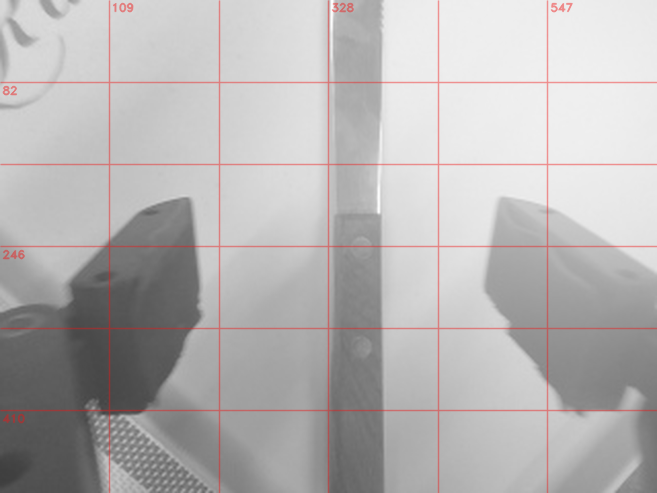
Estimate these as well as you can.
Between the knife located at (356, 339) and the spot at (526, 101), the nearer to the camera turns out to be the knife located at (356, 339).
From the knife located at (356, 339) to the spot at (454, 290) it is 4.1 centimetres.
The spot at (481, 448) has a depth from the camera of 14.2 centimetres.
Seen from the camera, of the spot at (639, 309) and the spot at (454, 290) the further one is the spot at (454, 290).
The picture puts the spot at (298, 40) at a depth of 13.0 centimetres.
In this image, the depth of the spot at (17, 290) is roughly 11.5 centimetres.
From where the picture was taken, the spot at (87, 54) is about 12.0 centimetres away.
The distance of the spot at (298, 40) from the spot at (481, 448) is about 13.8 centimetres.
